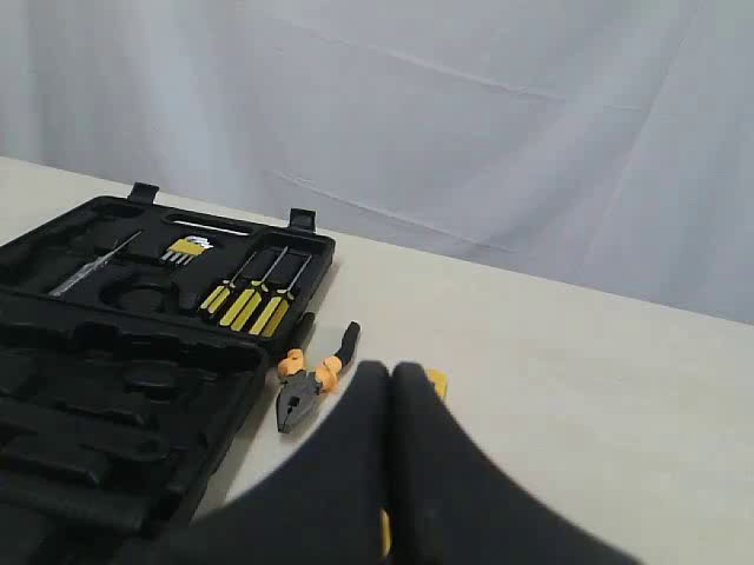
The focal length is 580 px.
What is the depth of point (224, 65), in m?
0.979
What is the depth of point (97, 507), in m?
0.307
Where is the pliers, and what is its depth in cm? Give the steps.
Position in the image: (302, 385)
Edges: (283, 360), (335, 385)
Size in pixels = sqrt((335 - 283)^2 + (385 - 360)^2) = 58 px
Physical size ≈ 4.5 cm
Distance from the camera = focal length * physical size / size in pixels = 580 * 4.5 / 58 = 45.0 cm
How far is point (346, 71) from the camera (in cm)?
96.0
